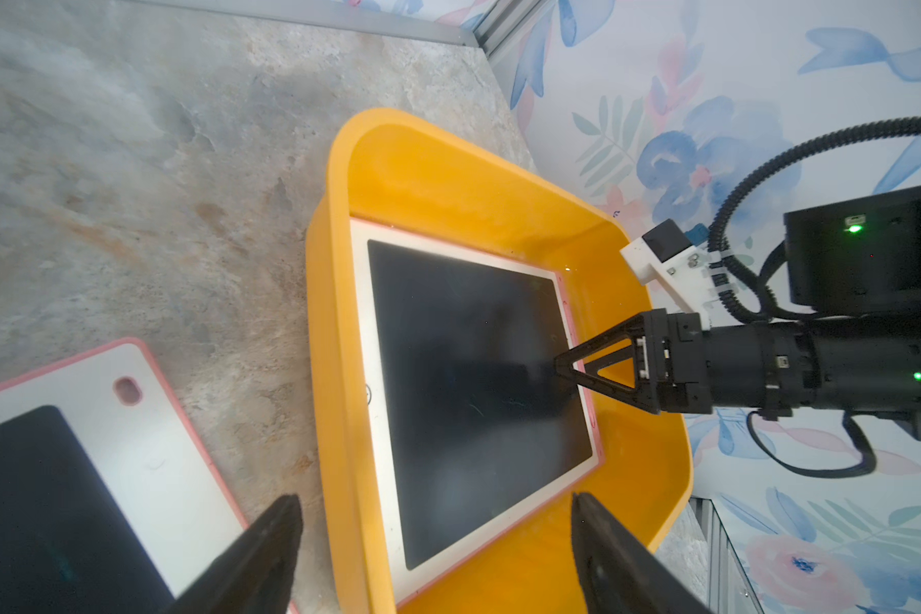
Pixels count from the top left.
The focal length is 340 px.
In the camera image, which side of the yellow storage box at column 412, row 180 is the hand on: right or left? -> Right.
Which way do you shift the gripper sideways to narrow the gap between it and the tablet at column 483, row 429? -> Right.
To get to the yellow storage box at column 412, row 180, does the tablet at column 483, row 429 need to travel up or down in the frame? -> Up.
